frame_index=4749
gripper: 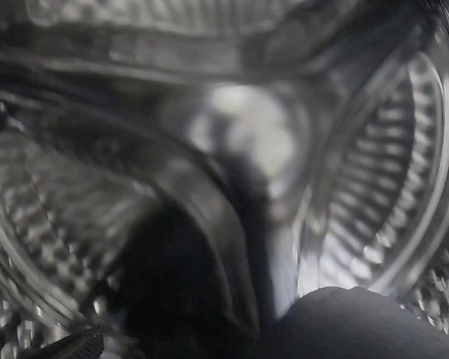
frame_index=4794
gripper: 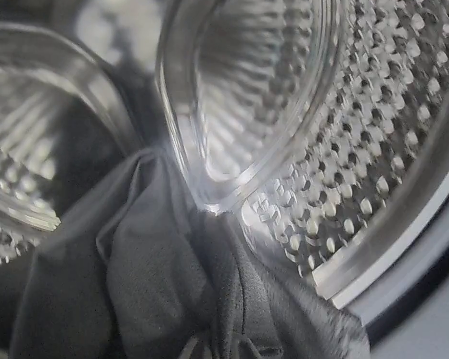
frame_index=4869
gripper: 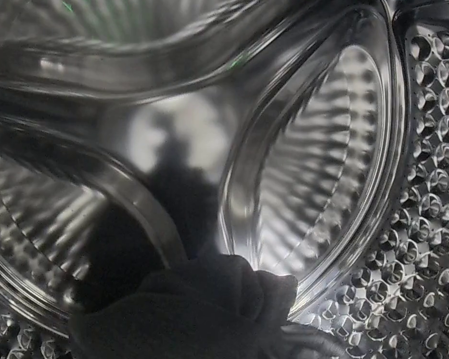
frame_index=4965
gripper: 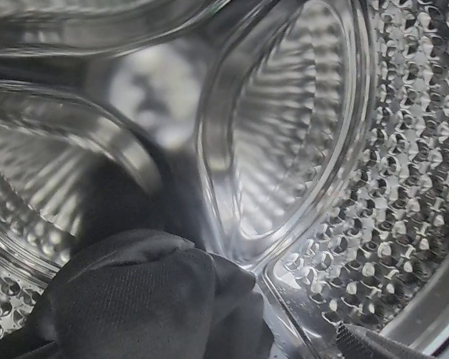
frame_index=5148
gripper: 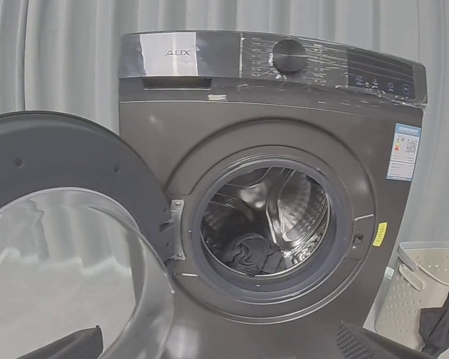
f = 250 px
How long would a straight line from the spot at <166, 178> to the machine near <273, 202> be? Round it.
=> approx. 42 cm
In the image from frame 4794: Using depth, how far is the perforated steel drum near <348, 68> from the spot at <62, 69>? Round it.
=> approx. 30 cm
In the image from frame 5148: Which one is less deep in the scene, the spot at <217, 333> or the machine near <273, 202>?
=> the spot at <217, 333>
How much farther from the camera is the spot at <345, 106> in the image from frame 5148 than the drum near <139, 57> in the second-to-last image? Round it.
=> 23 cm
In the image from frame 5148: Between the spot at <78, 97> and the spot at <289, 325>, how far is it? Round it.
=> approx. 111 cm
